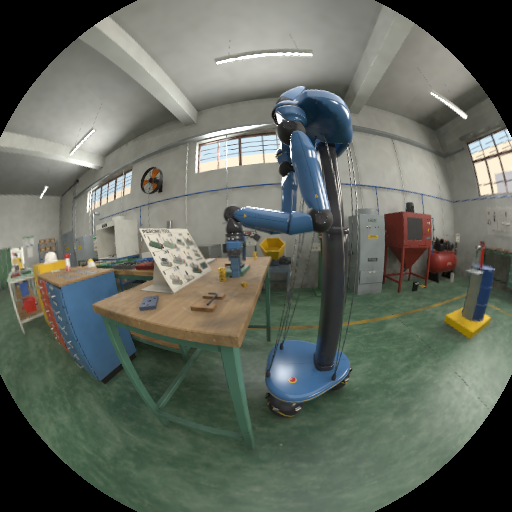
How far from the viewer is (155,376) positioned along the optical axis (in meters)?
0.97

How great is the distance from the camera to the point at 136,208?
3.48 m

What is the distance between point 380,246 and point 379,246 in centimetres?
2.2

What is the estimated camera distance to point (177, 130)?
3058mm

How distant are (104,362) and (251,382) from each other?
119.4 cm

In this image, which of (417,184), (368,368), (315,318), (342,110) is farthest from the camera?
(417,184)

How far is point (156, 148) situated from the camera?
3.19 meters

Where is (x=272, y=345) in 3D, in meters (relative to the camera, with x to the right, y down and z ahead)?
(0.161, 0.872, 1.494)

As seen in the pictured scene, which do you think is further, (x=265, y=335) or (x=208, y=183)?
(x=208, y=183)

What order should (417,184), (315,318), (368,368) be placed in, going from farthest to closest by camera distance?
(417,184), (315,318), (368,368)

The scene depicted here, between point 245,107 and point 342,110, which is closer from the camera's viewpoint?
point 342,110

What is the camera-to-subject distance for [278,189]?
2.97 metres

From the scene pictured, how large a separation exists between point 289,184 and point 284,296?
2.19 metres

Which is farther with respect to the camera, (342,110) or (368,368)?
(368,368)

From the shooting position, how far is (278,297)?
2.77m

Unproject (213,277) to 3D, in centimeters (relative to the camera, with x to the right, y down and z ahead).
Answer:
(-21.5, 10.9, 83.6)

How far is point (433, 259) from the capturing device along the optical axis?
7.269ft

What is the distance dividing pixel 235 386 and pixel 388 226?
3494 mm

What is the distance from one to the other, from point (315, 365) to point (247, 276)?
0.69 m

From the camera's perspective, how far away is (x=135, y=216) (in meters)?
3.51

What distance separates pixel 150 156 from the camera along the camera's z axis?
3232mm

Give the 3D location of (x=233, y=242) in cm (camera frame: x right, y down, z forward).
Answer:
(-8.0, -4.8, 59.8)

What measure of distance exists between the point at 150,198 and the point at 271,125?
317.9 cm
